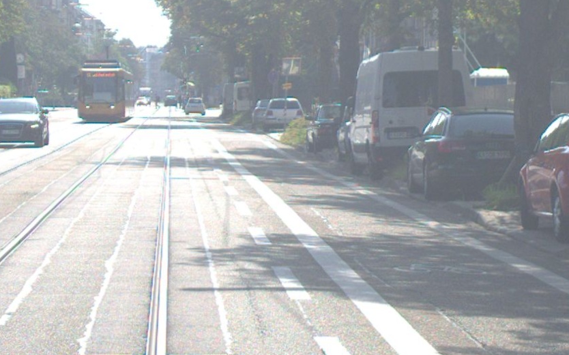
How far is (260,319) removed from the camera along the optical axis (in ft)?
50.5

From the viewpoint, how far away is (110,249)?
862 inches

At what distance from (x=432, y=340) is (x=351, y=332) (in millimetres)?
585

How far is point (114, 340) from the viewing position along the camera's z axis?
1385 centimetres

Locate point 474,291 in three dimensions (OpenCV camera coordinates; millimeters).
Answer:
(1445, 861, 17878)

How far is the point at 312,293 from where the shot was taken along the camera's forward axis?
17426 mm

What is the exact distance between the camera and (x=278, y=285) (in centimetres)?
1799

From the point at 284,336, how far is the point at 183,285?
14.2ft

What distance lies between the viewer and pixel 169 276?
61.2 feet

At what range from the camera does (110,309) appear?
15.9m

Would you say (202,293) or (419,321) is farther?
(202,293)

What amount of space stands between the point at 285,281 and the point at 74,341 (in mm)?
4679

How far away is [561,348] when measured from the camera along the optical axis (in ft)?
46.6

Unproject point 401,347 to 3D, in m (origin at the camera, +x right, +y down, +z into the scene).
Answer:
(0.69, 1.00, 13.91)

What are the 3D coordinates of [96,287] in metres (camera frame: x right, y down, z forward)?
(-1.42, 0.82, 17.70)

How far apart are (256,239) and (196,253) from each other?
6.90ft

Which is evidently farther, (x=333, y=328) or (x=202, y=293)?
(x=202, y=293)

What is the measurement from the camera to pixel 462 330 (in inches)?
593

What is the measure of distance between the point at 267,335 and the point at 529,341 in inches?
63.9

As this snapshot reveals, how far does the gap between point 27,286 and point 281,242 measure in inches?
213
